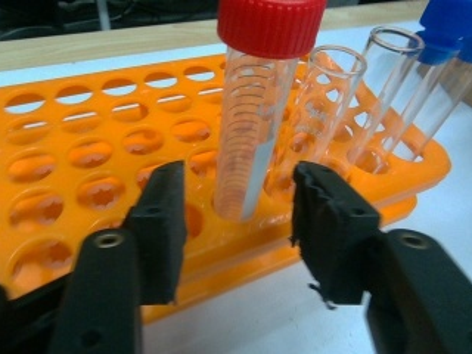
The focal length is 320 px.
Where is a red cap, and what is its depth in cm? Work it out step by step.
Pixel: (269, 28)
Edges: (217, 29), (317, 29)
Span in pixels = 317 - 217 = 100 px
True span ≈ 2.0 cm
Depth = focal length · true span / span in pixels = 320 · 2.0 / 100 = 6.4 cm
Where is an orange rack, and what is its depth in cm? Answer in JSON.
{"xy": [30, 160], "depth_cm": 13.0}
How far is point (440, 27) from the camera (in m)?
0.10
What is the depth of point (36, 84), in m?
0.16
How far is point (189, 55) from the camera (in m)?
0.29
